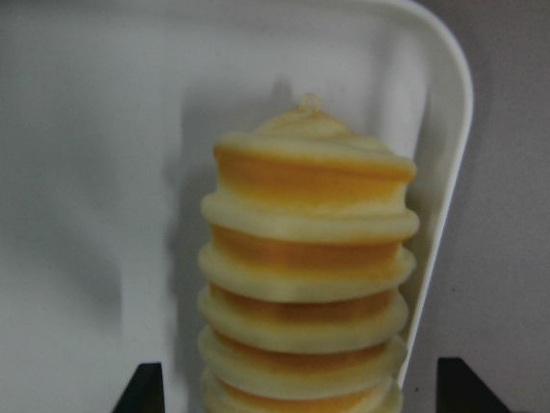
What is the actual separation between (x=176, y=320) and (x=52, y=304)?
0.152 feet

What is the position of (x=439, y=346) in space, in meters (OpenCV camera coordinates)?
(0.064, 0.054, 0.176)

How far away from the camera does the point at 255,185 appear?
0.117 m

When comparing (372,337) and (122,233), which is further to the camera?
(122,233)

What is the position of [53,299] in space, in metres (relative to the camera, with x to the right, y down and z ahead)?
(-0.083, 0.035, 0.167)

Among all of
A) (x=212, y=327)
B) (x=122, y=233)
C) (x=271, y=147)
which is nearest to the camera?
(x=271, y=147)

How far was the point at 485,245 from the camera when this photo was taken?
6.39 inches

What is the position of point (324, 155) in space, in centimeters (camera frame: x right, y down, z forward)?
(1.2, -1.3, 11.2)

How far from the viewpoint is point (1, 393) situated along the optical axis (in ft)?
0.589

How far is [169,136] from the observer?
148 mm

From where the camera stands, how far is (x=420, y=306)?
155 mm

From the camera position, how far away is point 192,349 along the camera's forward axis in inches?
6.86

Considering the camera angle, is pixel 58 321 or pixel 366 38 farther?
pixel 58 321

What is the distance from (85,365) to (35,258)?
0.048 m

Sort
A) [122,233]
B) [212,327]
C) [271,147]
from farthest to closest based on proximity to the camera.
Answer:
[122,233], [212,327], [271,147]

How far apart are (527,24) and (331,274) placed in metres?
0.099

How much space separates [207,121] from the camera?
0.147 m

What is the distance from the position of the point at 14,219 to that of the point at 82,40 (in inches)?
2.64

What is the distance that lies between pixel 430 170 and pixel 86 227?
119 mm

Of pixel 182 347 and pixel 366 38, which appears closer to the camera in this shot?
pixel 366 38

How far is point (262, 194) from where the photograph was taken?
0.381 ft

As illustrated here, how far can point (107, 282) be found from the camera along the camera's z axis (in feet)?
0.540

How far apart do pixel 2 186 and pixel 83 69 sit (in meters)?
0.051
